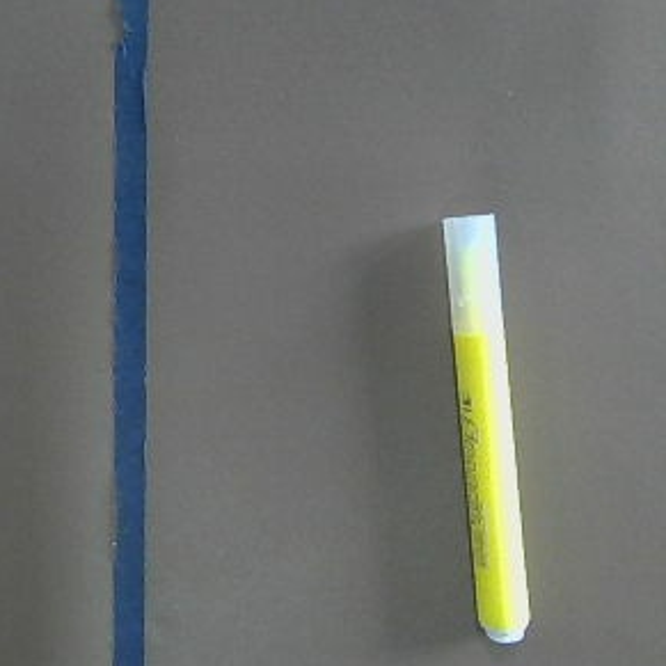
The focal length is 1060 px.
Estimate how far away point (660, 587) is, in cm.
33.9
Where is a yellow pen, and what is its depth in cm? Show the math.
Pixel: (490, 435)
Opposite edges: (467, 215), (505, 644)
Apparent size = √((505 - 467)² + (644 - 215)²) = 431 px
Physical size ≈ 13.4 cm
Depth = focal length × physical size / apparent size = 1060 × 13.4 / 431 = 33.0 cm
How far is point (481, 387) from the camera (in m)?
0.324
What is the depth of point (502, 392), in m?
0.325
